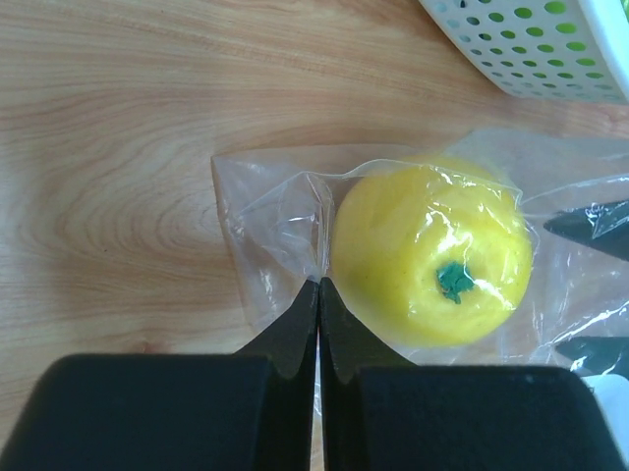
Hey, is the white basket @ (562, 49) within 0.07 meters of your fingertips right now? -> no
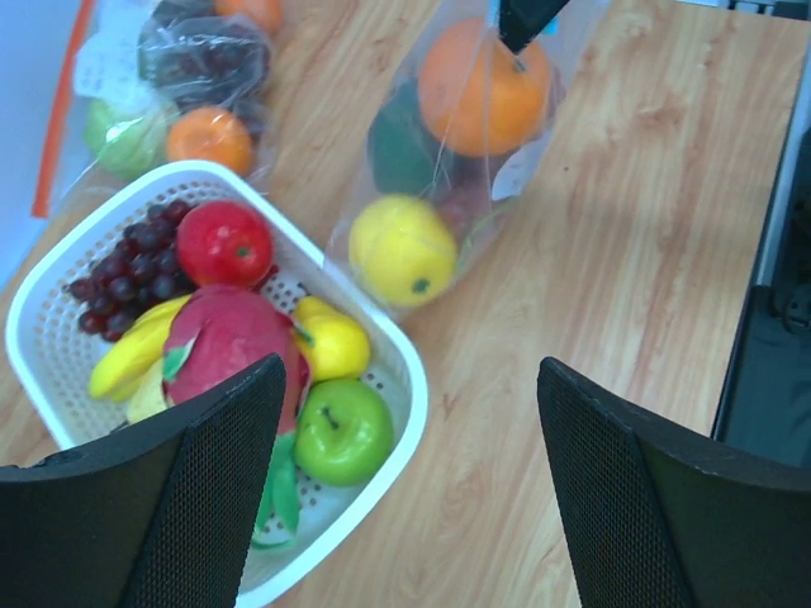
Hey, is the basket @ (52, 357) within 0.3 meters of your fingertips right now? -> no
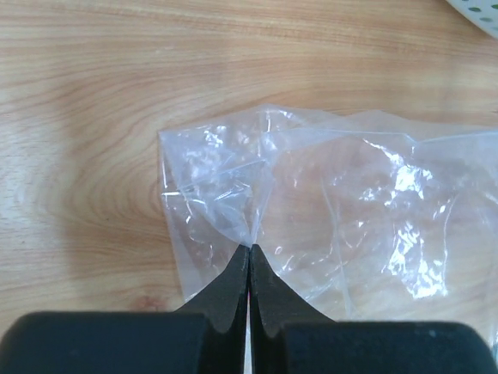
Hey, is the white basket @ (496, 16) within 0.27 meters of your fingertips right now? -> yes
